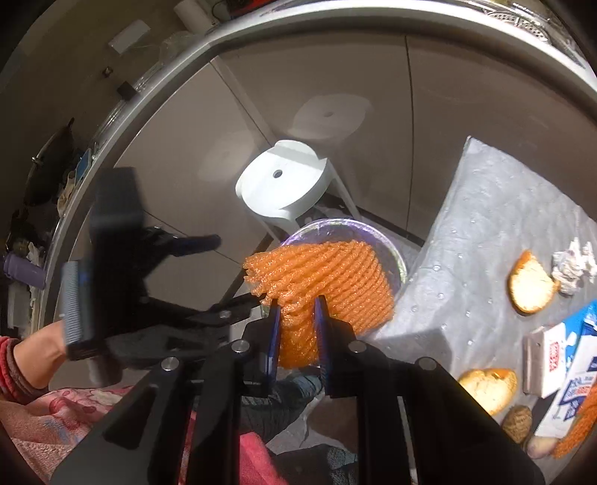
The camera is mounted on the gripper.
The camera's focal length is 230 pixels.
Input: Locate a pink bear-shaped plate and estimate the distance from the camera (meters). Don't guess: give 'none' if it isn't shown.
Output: none
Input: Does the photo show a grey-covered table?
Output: Yep.
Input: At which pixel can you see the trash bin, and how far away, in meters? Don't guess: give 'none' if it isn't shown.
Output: 399,261, 0.355 m
